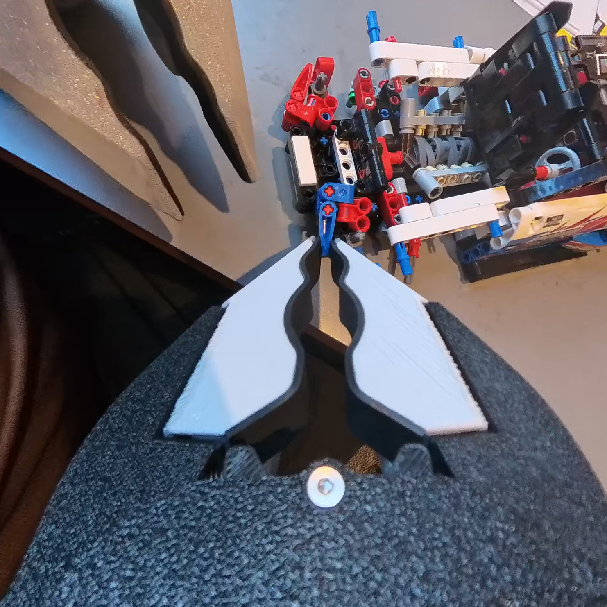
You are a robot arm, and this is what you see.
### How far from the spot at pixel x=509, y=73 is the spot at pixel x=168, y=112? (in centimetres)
Best guess: 16.1 cm.

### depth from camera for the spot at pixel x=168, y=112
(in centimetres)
Maybe 16.5 cm.

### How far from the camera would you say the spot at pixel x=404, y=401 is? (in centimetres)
7.0 cm.

